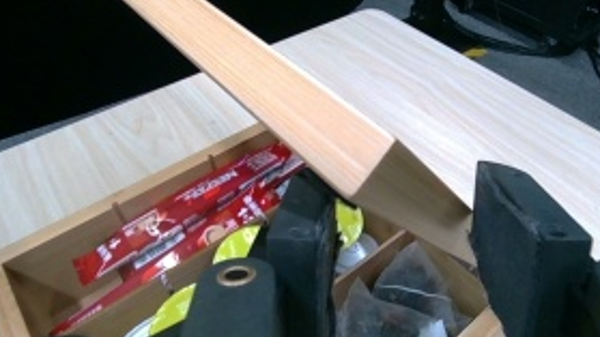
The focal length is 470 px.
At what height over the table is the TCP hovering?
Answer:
approx. 0.229 metres
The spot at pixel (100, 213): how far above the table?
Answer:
approx. 0.075 metres
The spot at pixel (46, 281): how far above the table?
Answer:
approx. 0.044 metres
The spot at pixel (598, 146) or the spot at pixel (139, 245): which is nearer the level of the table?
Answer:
the spot at pixel (598, 146)
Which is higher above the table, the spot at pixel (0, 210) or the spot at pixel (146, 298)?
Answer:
the spot at pixel (146, 298)
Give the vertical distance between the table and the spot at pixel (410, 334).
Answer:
approx. 0.064 metres
